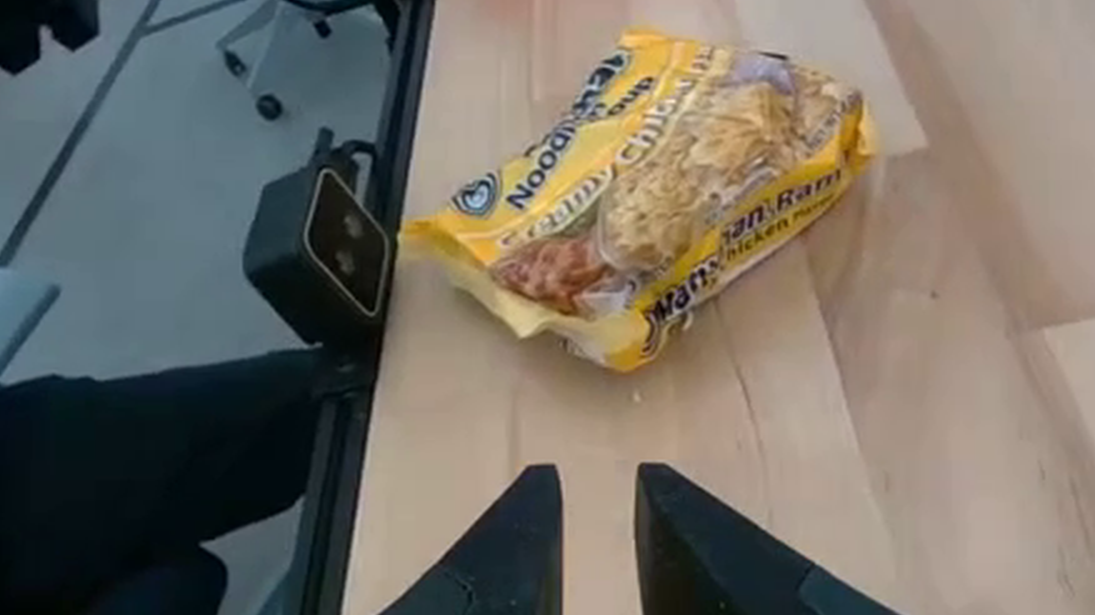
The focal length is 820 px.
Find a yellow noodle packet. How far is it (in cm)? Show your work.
Position in the image: (703, 151)
Opposite edges: (501, 316), (795, 63)
Span in pixels = sqrt((795 - 501)^2 + (316 - 63)^2) = 388 px
Actual span: about 12.1 cm
Depth = focal length * actual span / span in pixels = 820 * 12.1 / 388 = 25.6 cm
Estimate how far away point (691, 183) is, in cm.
23.3
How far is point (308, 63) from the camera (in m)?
2.278
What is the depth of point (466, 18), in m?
0.419
